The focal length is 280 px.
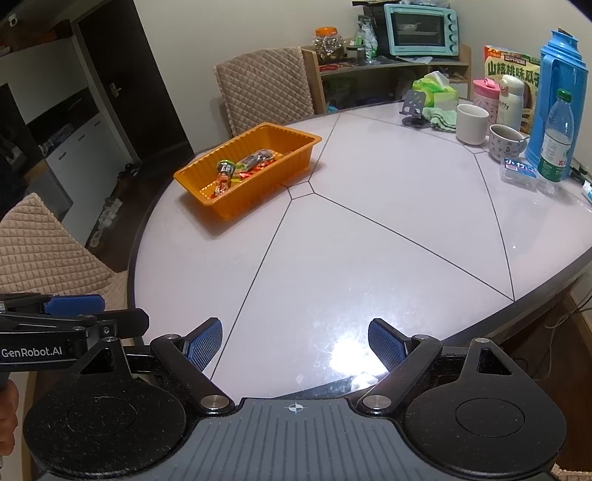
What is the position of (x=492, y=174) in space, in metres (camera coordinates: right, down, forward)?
(0.417, -0.172, 0.462)

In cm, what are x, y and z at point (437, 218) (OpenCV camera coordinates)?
(23.6, -6.1, 41.6)

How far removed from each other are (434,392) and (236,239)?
44.9 cm

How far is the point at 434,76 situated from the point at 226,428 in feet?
3.01

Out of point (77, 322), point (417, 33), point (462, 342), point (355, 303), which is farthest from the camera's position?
point (417, 33)

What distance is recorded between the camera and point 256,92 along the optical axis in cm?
117.9

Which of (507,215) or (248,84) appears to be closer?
(507,215)

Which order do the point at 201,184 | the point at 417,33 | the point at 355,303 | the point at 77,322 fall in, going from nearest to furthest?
the point at 77,322, the point at 355,303, the point at 201,184, the point at 417,33

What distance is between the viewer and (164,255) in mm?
494

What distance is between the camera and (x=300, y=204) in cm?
50.6

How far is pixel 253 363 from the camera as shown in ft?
1.06

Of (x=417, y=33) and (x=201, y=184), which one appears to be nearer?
(x=201, y=184)

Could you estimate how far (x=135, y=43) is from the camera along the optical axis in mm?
1886

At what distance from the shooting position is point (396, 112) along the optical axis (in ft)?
2.37

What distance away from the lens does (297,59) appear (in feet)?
3.57

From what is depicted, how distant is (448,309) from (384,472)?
0.33m

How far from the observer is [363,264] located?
0.39 metres

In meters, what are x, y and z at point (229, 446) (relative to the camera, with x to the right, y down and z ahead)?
(-0.013, 0.037, 0.043)

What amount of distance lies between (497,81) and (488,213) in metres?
0.50

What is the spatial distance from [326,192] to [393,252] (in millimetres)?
189

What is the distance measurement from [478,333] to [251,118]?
1340mm

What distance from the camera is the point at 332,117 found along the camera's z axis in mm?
758

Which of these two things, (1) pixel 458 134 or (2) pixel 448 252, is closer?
(2) pixel 448 252
